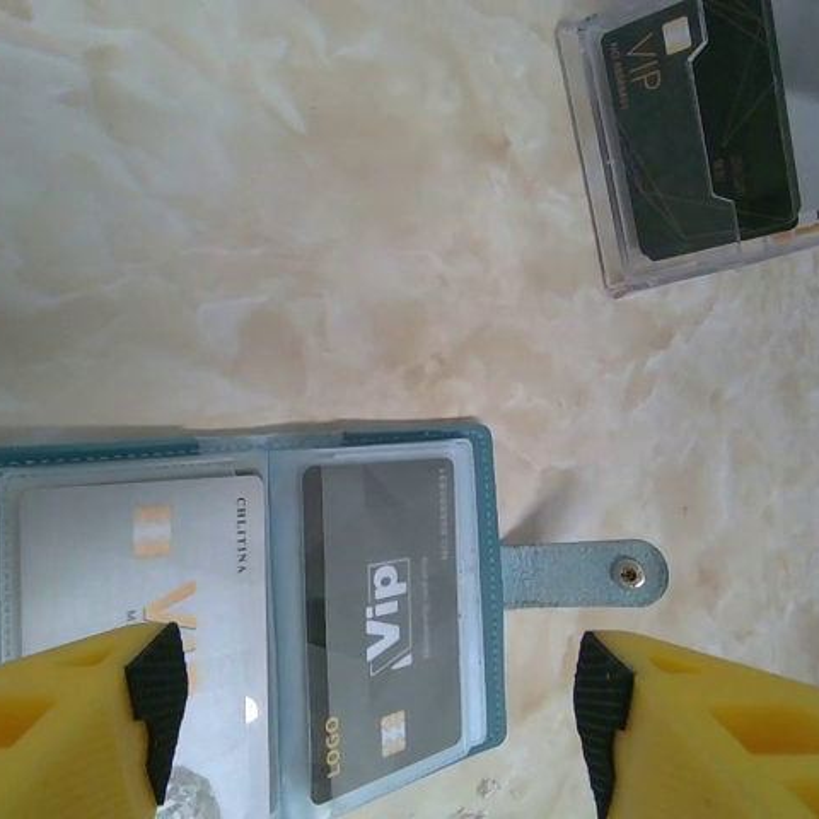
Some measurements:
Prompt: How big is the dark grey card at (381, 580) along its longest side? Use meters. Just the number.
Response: 0.085

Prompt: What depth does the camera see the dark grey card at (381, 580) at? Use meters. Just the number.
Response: 0.184

